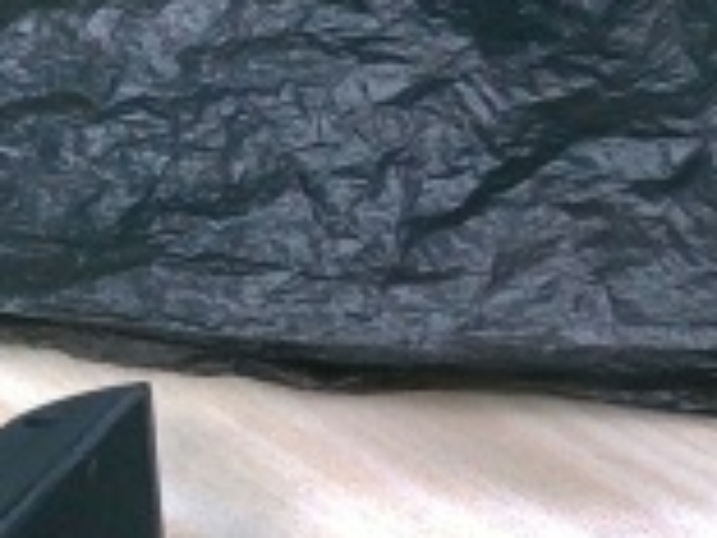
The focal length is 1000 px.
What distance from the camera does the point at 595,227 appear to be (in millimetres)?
126

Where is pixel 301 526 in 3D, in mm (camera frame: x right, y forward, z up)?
(-7, 129, -33)

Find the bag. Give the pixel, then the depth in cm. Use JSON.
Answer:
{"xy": [480, 131], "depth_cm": 13.5}

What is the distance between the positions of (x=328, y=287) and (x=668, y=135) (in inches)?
1.91

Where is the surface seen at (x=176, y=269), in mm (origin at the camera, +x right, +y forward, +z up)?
(-23, 136, 0)

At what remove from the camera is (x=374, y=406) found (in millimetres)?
137

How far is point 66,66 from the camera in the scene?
0.494 ft

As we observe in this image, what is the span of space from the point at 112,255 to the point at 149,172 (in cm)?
1.3

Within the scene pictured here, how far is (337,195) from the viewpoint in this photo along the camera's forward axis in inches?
5.28

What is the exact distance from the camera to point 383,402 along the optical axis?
5.41 inches

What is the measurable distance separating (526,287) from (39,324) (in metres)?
0.069

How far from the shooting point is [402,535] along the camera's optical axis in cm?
12.6

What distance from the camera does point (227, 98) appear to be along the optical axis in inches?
5.67

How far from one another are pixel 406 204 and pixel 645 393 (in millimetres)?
40

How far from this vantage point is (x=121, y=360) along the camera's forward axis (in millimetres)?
143
